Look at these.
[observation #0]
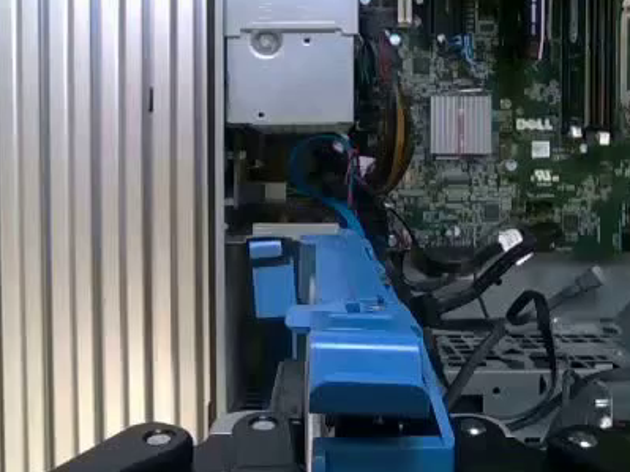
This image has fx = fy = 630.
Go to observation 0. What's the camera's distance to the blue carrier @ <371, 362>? 11.4 centimetres
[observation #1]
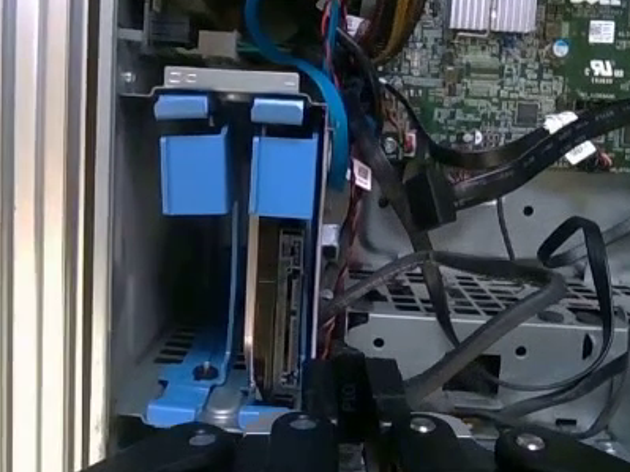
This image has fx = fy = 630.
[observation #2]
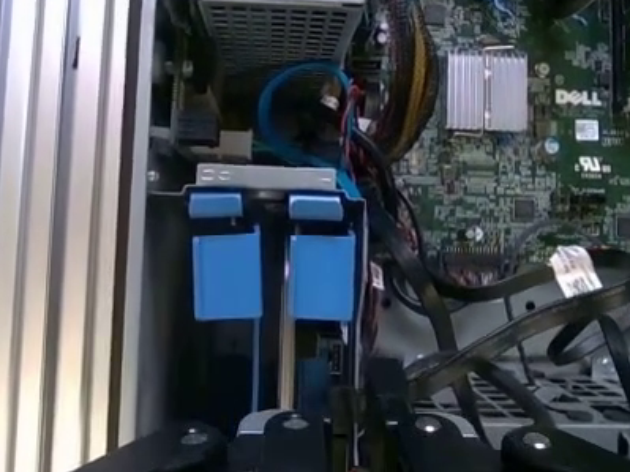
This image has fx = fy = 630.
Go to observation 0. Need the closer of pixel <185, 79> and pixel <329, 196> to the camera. pixel <329, 196>
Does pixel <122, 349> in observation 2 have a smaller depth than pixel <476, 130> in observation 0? yes
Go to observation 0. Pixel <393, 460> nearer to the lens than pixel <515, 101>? yes
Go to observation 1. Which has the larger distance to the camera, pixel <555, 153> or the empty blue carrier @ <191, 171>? pixel <555, 153>
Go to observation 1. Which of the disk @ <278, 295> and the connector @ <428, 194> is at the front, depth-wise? the disk
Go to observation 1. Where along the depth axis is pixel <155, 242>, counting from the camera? 26.2 centimetres
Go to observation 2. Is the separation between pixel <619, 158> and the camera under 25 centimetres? no
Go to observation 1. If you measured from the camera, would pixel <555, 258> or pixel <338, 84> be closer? pixel <338, 84>
